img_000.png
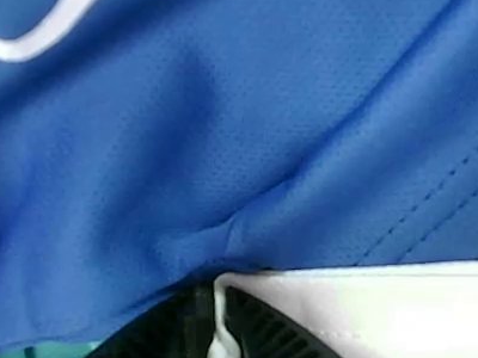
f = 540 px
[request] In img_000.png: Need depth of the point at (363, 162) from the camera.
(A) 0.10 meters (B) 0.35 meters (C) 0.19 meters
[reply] (A)
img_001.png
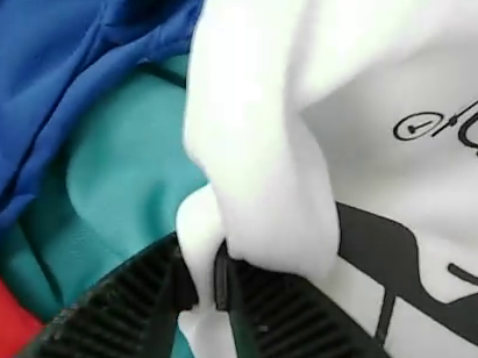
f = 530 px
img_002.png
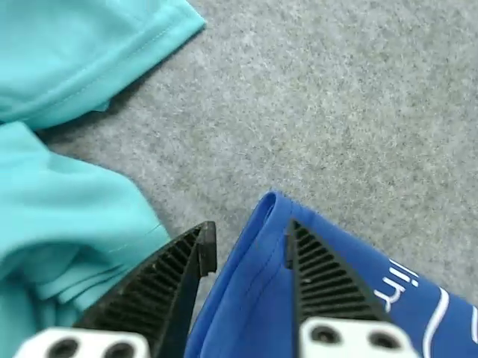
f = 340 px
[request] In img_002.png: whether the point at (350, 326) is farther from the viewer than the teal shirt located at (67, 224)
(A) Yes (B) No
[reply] (B)
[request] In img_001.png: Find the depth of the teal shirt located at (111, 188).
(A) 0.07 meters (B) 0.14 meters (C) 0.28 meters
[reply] (B)
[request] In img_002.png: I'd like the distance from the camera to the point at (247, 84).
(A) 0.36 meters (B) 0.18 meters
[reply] (B)
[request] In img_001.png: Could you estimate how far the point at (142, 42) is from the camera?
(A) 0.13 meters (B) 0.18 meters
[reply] (A)
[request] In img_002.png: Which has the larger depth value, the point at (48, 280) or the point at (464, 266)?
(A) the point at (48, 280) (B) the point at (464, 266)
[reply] (B)
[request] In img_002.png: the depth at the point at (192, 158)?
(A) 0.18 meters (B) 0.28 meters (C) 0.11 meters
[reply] (A)
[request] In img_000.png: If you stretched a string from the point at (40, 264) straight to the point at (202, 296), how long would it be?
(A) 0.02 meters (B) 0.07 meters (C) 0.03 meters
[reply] (C)
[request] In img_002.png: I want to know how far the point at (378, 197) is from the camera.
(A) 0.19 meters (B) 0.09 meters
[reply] (A)
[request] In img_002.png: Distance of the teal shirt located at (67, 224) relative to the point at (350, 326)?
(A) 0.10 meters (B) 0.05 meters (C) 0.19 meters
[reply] (A)
